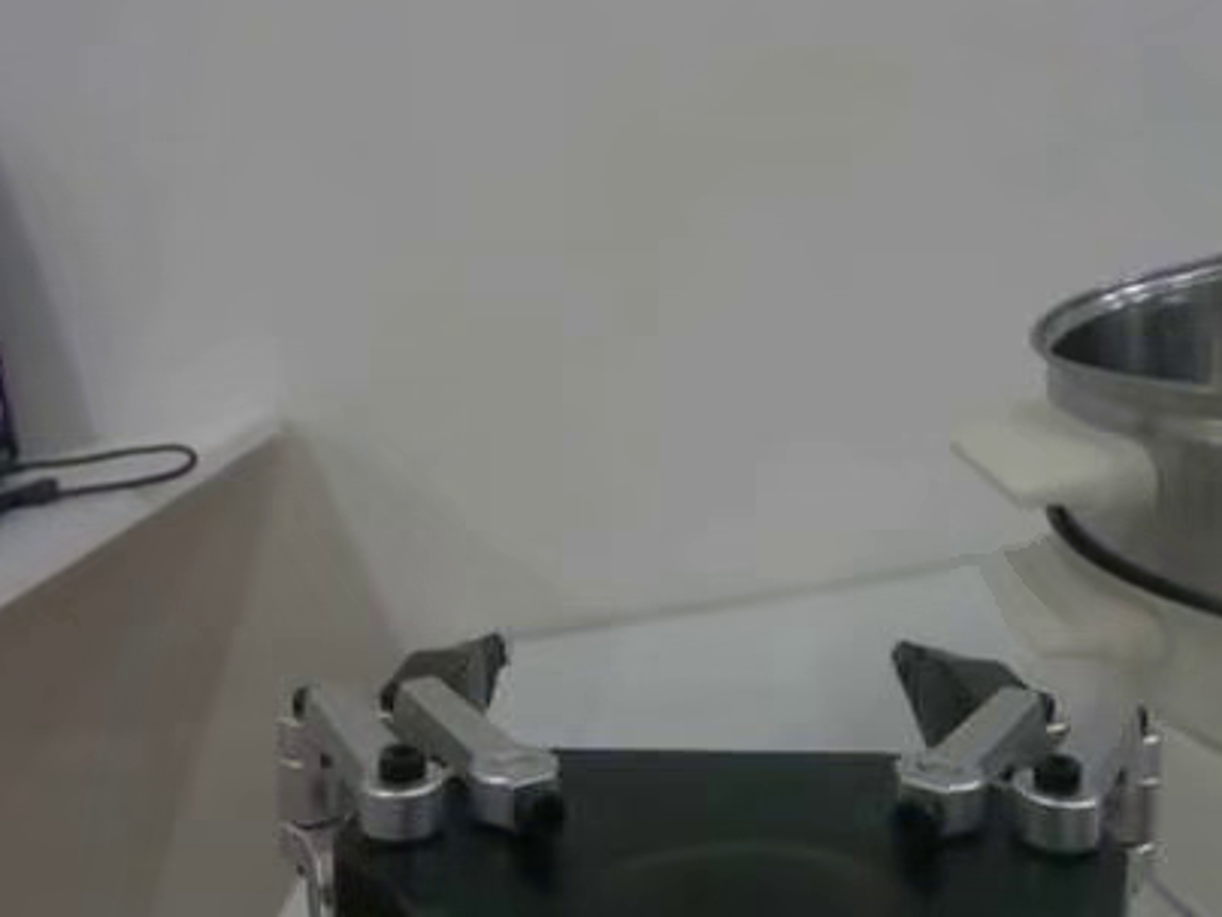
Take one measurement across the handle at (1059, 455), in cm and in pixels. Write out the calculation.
Real span ≈ 6.5 cm
Opposite edges: (960, 455), (1147, 455)
Span in the image = 1147 - 960 = 187 px
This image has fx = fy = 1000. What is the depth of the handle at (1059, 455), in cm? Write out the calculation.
Depth = focal length · real span / span in the image = 1000 · 6.5 / 187 = 34.8 cm
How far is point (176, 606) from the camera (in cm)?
77.5
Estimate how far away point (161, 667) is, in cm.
78.8
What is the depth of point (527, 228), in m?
0.691
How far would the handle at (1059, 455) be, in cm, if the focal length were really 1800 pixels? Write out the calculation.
Depth = focal length · real span / span in the image = 1800 · 6.5 / 187 = 62.6 cm
